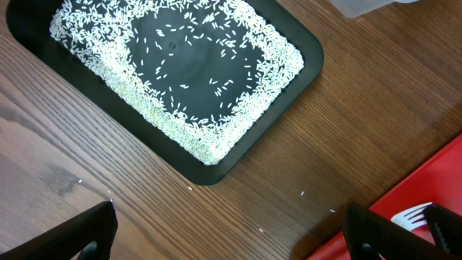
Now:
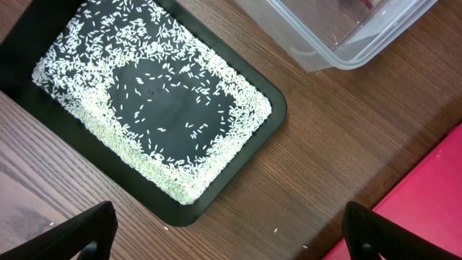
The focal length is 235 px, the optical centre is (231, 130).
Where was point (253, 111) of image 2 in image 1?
[282, 66]
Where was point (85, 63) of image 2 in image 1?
[102, 15]
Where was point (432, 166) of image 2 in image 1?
out of view
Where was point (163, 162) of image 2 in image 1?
[186, 121]
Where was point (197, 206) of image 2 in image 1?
[221, 167]
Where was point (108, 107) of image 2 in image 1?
[128, 62]
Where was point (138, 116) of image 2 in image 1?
[160, 72]
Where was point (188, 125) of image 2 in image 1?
[212, 81]
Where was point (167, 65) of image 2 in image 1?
[189, 14]
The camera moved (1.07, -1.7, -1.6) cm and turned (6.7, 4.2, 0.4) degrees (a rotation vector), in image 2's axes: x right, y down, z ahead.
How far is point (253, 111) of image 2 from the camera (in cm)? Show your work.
In image 1: (282, 66)
Lens distortion: small
Corrected for the turn = (282, 66) rotated by (-6.7, -4.2, -0.4) degrees = (263, 95)
Shift in y = 95 − 111 = -16 px
Pixels from centre = 95 − 130 = -35 px
Depth = (focal length × move down − pixels from centre × move ahead) ÷ shift = (235 × (-1.7) − (-35) × (-1.6)) ÷ (-16) = (-399.5 − 56) ÷ (-16) = -455.5 ÷ (-16) = 28.5 cm
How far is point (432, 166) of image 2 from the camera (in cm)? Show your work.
In image 1: out of view, so can't triangulate
Depth by eye ≈ 28.3 cm
